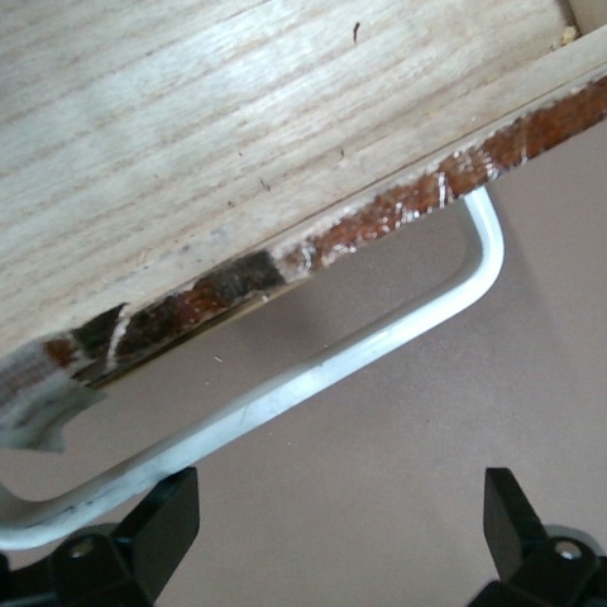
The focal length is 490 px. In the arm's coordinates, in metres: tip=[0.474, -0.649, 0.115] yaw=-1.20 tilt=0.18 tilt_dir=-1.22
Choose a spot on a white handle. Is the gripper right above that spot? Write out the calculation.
White handle: pixel (3, 521)
Going straight down, the gripper lands at: (315, 397)
Gap right in the image ≈ -0.095 m
Gap up in the image ≈ 0.008 m, after correcting for the viewing angle (in raw pixels, the point is below the landing spot)
Image right, in the arm's axes = (cos(yaw), sin(yaw)) = (cos(-1.20), sin(-1.20)) = (0.362, -0.932)
Image up, in the arm's axes = (-sin(yaw), cos(yaw)) = (0.932, 0.362)
Move = gap right × image right + gap up × image up = -0.095 × (0.362, -0.932) + 0.008 × (0.932, 0.362) = (-0.027, 0.091) m
Target = tip + move = (0.474, -0.649) + (-0.027, 0.091) = (0.447, -0.558) m
Length of the move = √((-0.027)² + 0.091²) = 0.095 m
Lined up (within 0.02 m)? 0.095 ≥ 0.02, so no
